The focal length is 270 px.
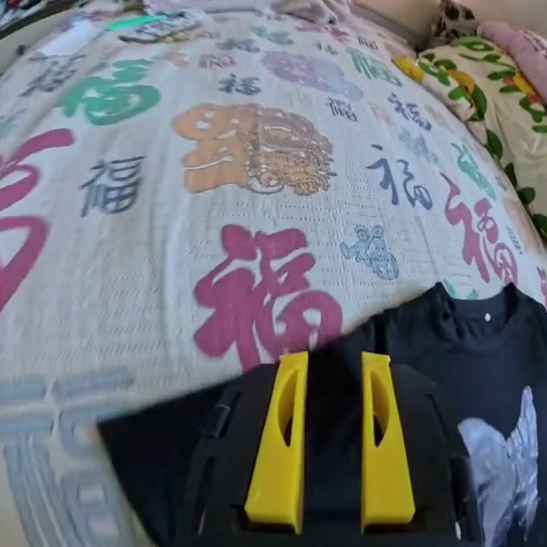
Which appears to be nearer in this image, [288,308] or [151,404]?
[151,404]

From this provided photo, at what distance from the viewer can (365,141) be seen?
0.383 m

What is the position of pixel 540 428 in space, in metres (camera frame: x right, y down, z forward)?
(0.448, 0.233, 0.252)

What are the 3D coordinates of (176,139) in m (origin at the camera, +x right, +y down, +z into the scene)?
(-0.111, -0.152, 0.289)

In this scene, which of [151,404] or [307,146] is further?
[307,146]

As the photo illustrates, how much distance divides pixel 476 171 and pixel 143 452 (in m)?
0.758

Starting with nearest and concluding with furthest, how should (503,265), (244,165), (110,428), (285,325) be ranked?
(110,428)
(285,325)
(244,165)
(503,265)

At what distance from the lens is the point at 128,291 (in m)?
0.205

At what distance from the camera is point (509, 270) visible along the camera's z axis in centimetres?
37.9

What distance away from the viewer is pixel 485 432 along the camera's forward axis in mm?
221

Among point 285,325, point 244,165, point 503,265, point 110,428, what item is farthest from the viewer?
point 503,265

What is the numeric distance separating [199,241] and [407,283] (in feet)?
0.717

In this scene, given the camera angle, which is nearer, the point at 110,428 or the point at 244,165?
the point at 110,428

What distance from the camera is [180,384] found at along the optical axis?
184 millimetres

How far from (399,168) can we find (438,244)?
0.440 ft

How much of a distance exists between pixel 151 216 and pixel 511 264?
572mm

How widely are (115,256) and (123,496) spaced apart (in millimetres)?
183

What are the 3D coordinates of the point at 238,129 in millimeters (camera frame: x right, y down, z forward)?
(-48, -177, 320)

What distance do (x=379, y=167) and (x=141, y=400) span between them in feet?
1.276

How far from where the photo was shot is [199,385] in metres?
0.186

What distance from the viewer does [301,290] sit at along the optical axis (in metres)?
0.242

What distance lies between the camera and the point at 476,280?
326 millimetres

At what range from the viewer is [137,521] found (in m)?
0.129
